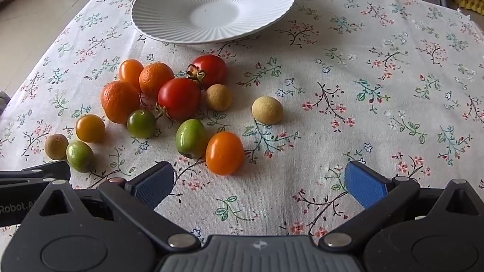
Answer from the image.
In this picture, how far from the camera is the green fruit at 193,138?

20.5 cm

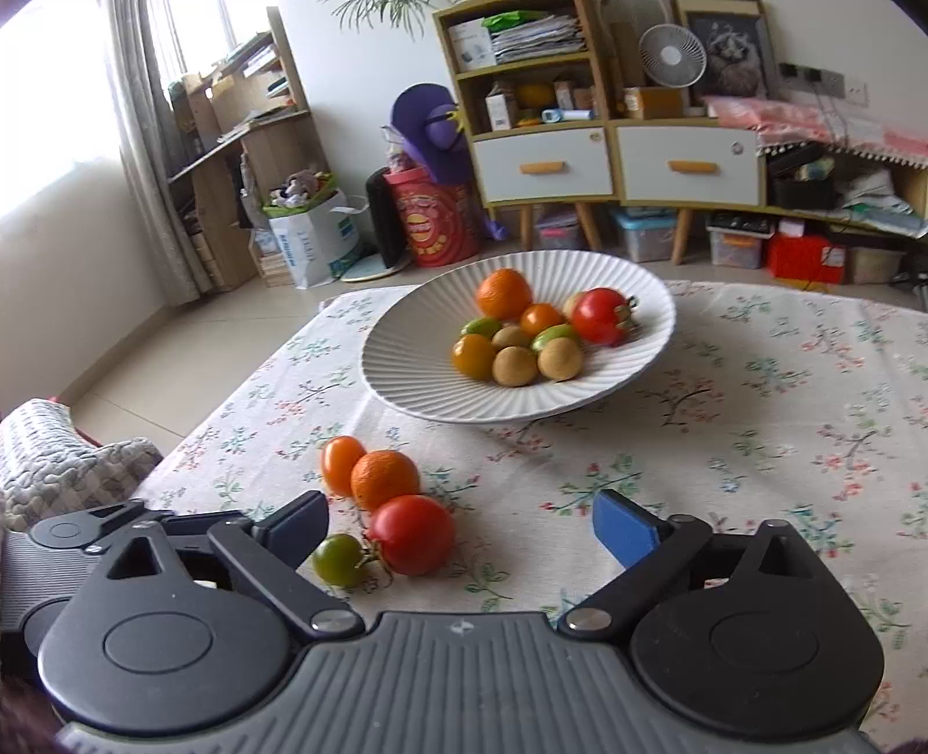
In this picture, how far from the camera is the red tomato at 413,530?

18.1 cm

